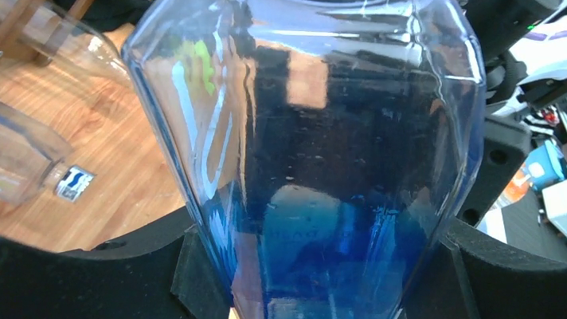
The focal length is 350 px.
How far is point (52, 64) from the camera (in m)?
0.447
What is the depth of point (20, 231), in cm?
34.6
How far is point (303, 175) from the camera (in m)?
0.074
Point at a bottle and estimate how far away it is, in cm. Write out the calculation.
Location: (23, 151)
Endpoints: (2, 199), (41, 123)
Apparent span = √((41 − 2)² + (199 − 123)²) = 85 px
Actual span ≈ 7.6 cm
Distance from the camera = focal length × actual span / apparent span = 350 × 7.6 / 85 = 31.3 cm
